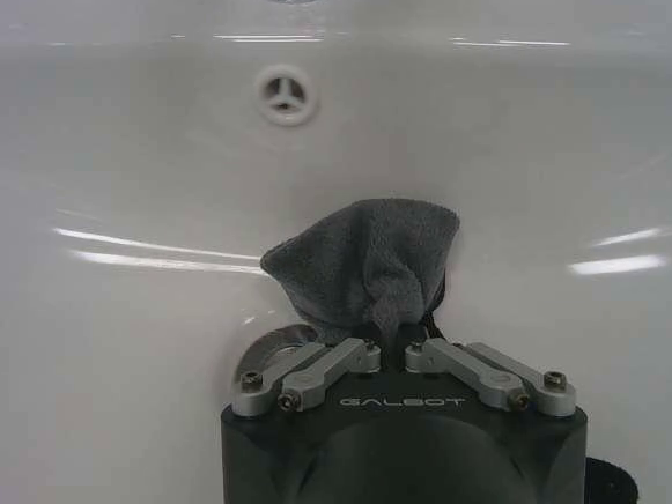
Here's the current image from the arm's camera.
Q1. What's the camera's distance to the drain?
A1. 21.0 cm

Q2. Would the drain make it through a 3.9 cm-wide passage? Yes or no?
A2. yes

